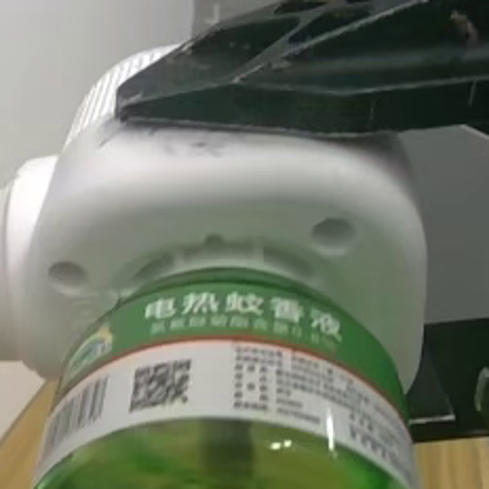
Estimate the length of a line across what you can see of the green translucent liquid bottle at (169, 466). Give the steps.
True size ≈ 3.7 cm
Edges: (38, 466), (414, 466)
Size in pixels = 414 - 38 = 376 px
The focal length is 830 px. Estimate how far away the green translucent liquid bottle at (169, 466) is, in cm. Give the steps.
Depth = focal length · true size / size in pixels = 830 · 3.7 / 376 = 8.2 cm
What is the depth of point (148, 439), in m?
0.076
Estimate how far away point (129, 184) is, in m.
0.093
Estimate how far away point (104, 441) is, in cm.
7.6
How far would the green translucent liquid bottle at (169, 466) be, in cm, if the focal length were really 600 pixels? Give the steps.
Depth = focal length · true size / size in pixels = 600 · 3.7 / 376 = 5.9 cm
